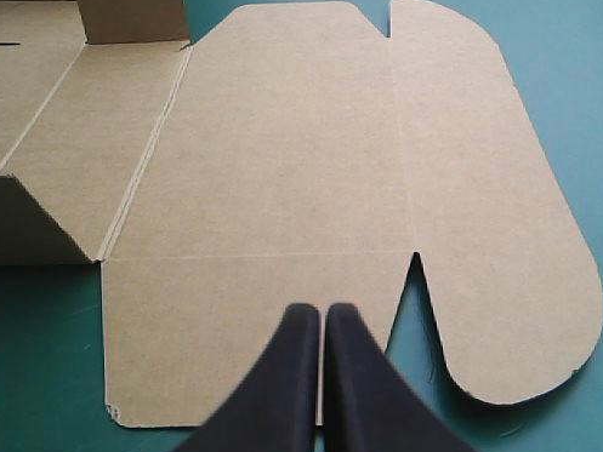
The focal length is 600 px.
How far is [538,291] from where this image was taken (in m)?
0.332

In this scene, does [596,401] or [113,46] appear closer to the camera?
[596,401]

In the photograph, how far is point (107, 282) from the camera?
0.344m

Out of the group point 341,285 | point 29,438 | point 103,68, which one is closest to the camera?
point 29,438

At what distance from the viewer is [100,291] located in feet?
1.122

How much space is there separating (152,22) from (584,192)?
1.280ft

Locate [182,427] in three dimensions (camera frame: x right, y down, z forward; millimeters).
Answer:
(-54, 92, 283)

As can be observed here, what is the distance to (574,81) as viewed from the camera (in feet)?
1.618

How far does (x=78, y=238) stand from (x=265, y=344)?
0.463 feet

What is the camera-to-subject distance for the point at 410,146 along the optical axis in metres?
0.431

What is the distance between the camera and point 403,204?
1.265ft

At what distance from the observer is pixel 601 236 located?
1.196 feet

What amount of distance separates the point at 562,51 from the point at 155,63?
1.195 feet

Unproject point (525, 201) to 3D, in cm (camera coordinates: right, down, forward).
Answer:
(14.5, -1.6, 38.5)

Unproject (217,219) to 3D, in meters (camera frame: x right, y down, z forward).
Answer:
(-0.053, -0.004, 0.380)

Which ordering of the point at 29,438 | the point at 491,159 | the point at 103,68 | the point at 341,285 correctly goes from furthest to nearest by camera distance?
the point at 103,68, the point at 491,159, the point at 341,285, the point at 29,438

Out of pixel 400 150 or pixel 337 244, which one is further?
pixel 400 150

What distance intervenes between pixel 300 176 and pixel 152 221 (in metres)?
0.102

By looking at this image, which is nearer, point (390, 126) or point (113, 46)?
point (390, 126)

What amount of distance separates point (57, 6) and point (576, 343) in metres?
0.576

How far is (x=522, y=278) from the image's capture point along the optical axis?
0.339 meters

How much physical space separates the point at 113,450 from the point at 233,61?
355mm

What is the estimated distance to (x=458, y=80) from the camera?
49.6 cm
